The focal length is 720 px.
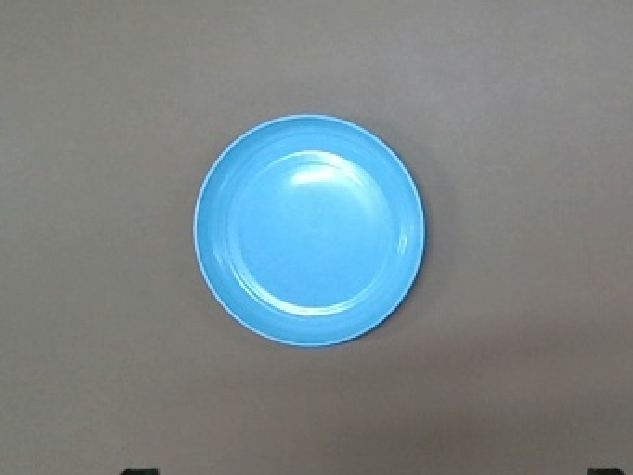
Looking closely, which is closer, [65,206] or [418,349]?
[418,349]

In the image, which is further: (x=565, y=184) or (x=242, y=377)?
(x=242, y=377)

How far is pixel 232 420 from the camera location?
2.200 feet

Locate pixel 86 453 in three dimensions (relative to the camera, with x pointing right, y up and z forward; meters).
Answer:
(-0.207, -0.197, 0.700)

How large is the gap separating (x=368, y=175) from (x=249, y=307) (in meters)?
0.155

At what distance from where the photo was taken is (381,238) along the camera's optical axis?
62.5cm

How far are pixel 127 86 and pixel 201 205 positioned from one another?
132mm

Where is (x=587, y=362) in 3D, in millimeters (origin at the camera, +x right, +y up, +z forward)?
(237, -110, 606)

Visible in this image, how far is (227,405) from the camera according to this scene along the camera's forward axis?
0.671 metres

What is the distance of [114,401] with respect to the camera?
0.691 meters

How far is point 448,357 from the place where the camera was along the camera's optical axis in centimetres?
62.9

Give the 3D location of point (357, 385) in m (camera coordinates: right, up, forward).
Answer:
(0.038, -0.131, 0.646)

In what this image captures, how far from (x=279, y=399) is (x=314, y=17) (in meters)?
0.341

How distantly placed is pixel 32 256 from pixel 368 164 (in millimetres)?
320

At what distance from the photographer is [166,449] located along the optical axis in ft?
2.246

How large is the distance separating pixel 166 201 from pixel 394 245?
20.9cm

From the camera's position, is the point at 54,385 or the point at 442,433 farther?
the point at 54,385

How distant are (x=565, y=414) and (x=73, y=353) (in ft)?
1.465

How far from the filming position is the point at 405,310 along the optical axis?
633 millimetres

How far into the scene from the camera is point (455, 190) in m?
0.618

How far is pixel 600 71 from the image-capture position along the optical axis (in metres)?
0.586
